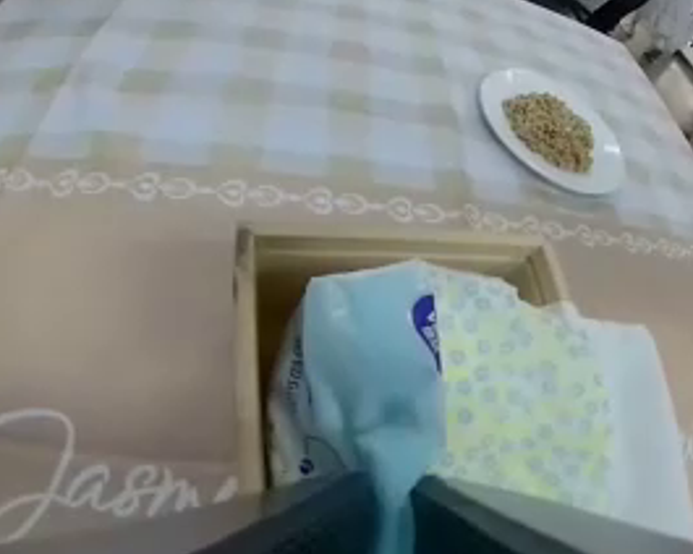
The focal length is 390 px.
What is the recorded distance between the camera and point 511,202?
26.3 centimetres

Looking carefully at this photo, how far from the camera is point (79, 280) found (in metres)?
0.185

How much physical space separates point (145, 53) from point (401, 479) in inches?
12.88

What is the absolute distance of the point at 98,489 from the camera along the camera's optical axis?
14.5cm

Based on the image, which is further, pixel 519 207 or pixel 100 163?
pixel 519 207

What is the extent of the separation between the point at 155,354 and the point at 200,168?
112 mm

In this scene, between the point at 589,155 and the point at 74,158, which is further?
the point at 589,155

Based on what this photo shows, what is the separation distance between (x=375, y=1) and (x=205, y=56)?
0.199m

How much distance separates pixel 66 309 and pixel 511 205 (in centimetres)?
27.6

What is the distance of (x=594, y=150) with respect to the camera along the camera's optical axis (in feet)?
1.007

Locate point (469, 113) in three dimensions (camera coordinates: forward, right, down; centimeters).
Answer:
(30.1, 9.8, -13.6)

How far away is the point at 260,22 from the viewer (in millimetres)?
309

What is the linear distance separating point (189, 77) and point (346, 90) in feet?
0.376

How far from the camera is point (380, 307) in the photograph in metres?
0.118

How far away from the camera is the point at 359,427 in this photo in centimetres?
10.9

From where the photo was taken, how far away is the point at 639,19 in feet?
8.220

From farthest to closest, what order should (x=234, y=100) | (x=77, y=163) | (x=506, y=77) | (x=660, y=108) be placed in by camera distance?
(x=660, y=108)
(x=506, y=77)
(x=234, y=100)
(x=77, y=163)

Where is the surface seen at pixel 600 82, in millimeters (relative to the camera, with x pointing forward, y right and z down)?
(394, 302, -243)

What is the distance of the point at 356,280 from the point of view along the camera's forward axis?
12.2 cm

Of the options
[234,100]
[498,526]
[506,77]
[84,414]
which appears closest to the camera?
[498,526]

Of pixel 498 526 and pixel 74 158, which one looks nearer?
pixel 498 526

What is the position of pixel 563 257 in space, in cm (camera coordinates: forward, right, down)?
(24.9, 15.1, -1.5)

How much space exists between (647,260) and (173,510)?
0.360m
